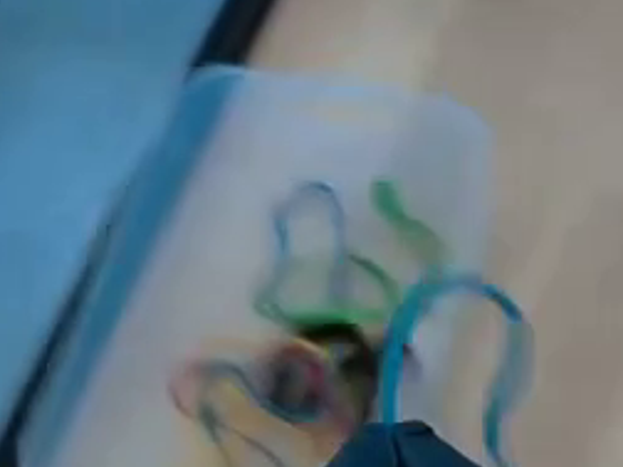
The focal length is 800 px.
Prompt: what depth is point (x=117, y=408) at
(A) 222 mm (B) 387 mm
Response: (B)

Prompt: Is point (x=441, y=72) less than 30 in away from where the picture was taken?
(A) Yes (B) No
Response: (A)

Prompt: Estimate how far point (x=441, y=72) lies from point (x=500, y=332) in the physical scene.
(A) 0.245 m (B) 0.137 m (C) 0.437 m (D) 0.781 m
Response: (B)

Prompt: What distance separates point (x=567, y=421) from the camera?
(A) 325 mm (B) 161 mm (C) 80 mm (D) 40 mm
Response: (A)

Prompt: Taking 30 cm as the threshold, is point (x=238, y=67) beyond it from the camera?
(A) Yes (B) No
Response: (A)

